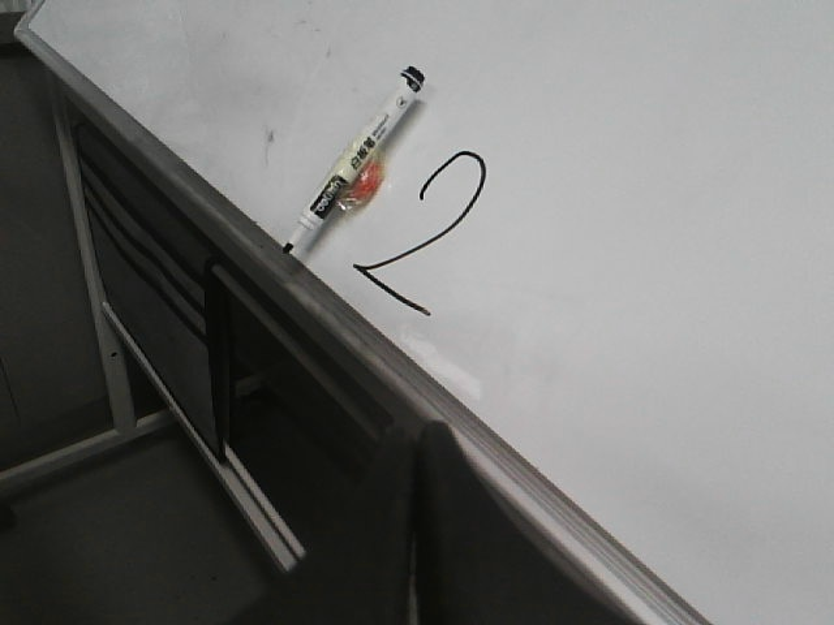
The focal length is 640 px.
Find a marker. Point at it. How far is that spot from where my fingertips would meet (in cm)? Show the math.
Where the fingertips would meet: pixel (425, 472), depth ≈ 11.7 cm
Marker: pixel (355, 156), depth ≈ 38.7 cm
Forward = object depth − fingertip depth = 38.7 − 11.7 = 27.0 cm
Right of the fingertips ≈ -4.1 cm
Down from the fingertips ≈ -11.8 cm
Distance = √(forward² + right² + down²) = √(27.0² + (-4.1)² + (-11.8)²) = 29.7 cm
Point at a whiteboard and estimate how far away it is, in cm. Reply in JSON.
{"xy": [630, 293], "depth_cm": 29.6}
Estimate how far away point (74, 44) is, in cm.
69.0
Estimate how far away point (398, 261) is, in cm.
37.4
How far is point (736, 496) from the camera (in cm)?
24.8
